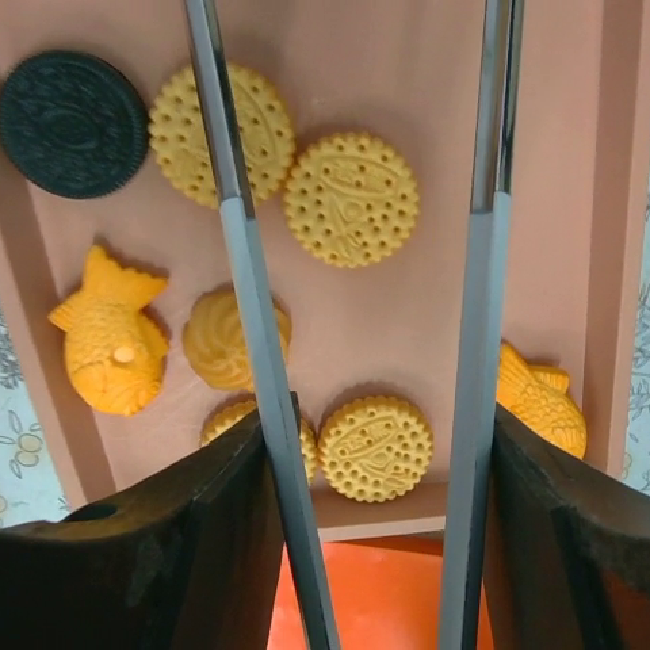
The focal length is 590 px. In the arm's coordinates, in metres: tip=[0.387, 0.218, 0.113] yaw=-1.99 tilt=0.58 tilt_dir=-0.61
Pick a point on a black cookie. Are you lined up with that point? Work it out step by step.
Black cookie: at (68, 104)
Going straight down, the gripper lands at: (355, 311)
Error right in the picture: about -0.091 m
Error up in the picture: about 0.077 m
Picture right, in the arm's axes = (cos(yaw), sin(yaw)) = (cos(-1.99), sin(-1.99)) = (-0.407, -0.913)
Picture up, in the arm's axes = (-sin(yaw), cos(yaw)) = (0.913, -0.407)
Move = error right * picture right + error up * picture up = -0.091 * (-0.407, -0.913) + 0.077 * (0.913, -0.407) = (0.107, 0.052) m
New position = tip + move = (0.387, 0.218) + (0.107, 0.052) = (0.494, 0.270) m
Length of the move = sqrt(0.107^2 + 0.052^2) = 0.119 m
Lined up (within 0.02 m)? 0.119 >= 0.02, so no
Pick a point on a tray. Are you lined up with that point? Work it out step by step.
Tray: at (367, 64)
Going straight down, the gripper lands at: (355, 311)
Error right in the picture: about 0.006 m
Error up in the picture: about 0.090 m
Picture right, in the arm's axes = (cos(yaw), sin(yaw)) = (cos(-1.99), sin(-1.99)) = (-0.407, -0.913)
Picture up, in the arm's axes = (-sin(yaw), cos(yaw)) = (0.913, -0.407)
Move = error right * picture right + error up * picture up = 0.006 * (-0.407, -0.913) + 0.090 * (0.913, -0.407) = (0.080, -0.042) m
New position = tip + move = (0.387, 0.218) + (0.080, -0.042) = (0.467, 0.176) m
Length of the move = sqrt(0.080^2 + (-0.042)^2) = 0.090 m
Lined up (within 0.02 m)? 0.090 >= 0.02, so no
